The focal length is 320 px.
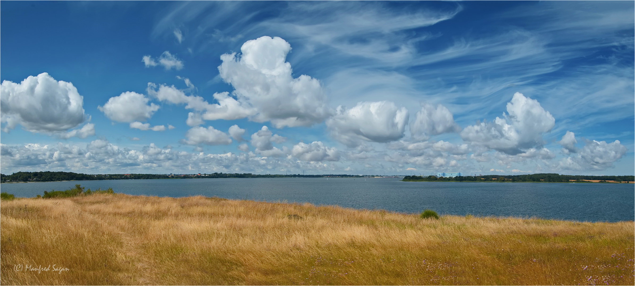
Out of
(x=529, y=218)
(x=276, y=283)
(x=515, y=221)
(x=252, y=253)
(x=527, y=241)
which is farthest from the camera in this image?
(x=529, y=218)

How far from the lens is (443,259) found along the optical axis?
9828 mm

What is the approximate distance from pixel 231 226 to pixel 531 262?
1270 centimetres

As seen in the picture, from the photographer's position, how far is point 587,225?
843 inches

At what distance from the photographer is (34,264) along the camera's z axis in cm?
896

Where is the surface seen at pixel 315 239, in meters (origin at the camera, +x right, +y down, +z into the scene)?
(-0.09, 3.85, 12.71)

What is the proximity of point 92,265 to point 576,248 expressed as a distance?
1583cm

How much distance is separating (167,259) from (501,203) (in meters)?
71.9

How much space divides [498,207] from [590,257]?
54.1 metres

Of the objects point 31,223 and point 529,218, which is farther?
point 529,218

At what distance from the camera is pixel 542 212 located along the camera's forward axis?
5016 cm

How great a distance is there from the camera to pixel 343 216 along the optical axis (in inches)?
971

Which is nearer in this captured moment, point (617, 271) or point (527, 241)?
point (617, 271)

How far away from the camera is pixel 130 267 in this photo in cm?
913

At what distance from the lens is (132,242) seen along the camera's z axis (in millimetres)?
12289

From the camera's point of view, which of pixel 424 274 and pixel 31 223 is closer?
pixel 424 274

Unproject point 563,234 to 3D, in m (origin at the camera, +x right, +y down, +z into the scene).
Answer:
(11.95, 4.43, 15.51)

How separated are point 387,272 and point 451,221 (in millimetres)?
17350

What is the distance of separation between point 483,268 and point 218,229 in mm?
11185

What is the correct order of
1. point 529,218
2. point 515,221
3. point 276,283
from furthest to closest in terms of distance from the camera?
point 529,218
point 515,221
point 276,283

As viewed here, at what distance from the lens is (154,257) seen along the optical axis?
1033 cm

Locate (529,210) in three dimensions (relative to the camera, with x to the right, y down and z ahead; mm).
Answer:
(35710, 11321, 53750)

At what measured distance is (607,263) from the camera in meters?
9.30
